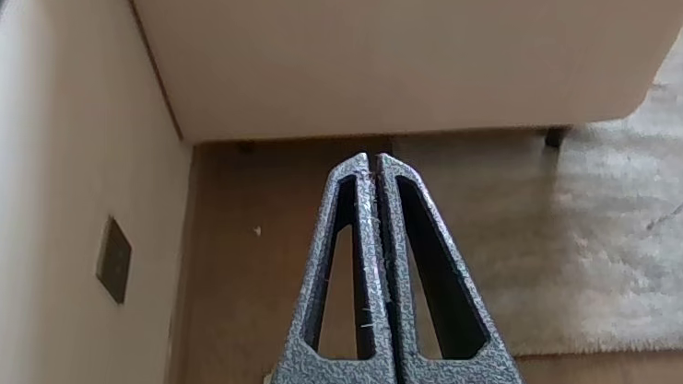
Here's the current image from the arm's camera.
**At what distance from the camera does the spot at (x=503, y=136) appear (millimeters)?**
Roughly 1296 mm

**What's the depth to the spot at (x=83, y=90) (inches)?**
Roughly 26.4 in

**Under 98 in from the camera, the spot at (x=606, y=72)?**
Yes

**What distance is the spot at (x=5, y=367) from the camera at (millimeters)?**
Roughly 480 mm

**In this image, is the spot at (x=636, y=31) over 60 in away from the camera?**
No

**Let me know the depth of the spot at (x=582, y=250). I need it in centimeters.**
Roughly 113.7 cm

